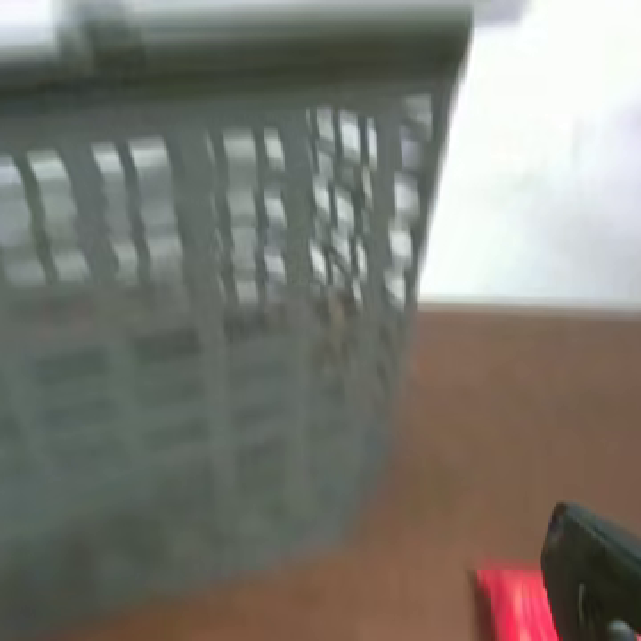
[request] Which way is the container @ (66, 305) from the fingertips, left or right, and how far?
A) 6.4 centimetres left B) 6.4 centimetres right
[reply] A) 6.4 centimetres left
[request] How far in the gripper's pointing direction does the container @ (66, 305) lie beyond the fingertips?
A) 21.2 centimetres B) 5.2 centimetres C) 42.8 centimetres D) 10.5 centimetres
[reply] D) 10.5 centimetres
